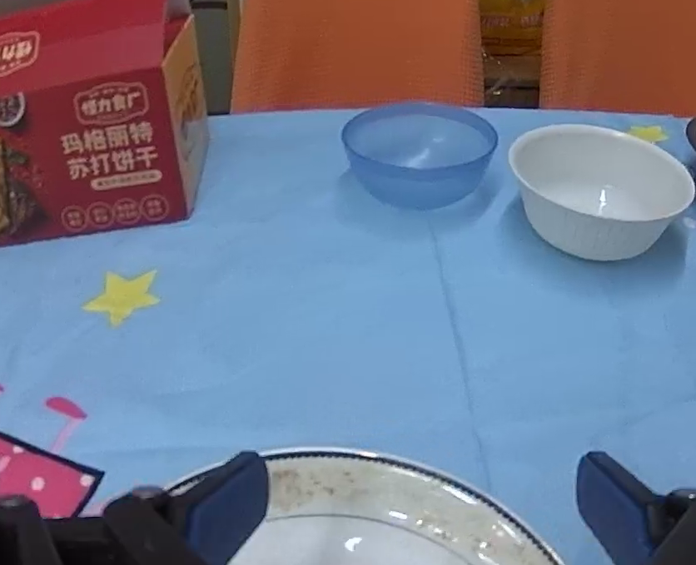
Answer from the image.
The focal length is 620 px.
Is the distance from the camera to pixel 165,313 greater than the distance to pixel 376,473?
(A) No (B) Yes
B
Identify the one closer to the camera: pixel 390,86 or pixel 601,339.
(A) pixel 601,339 (B) pixel 390,86
A
What's the straight distance from pixel 601,339 over to pixel 459,336?
(A) 14 cm (B) 7 cm
B
Which object has the greater depth, pixel 324,210 or pixel 459,336?
(A) pixel 459,336 (B) pixel 324,210
B
Estimate the distance from the camera to pixel 638,106.
(A) 88 cm (B) 53 cm
A
Length of the straight line joining pixel 324,210 and pixel 165,313?
(A) 20 cm (B) 8 cm (C) 12 cm (D) 32 cm
C
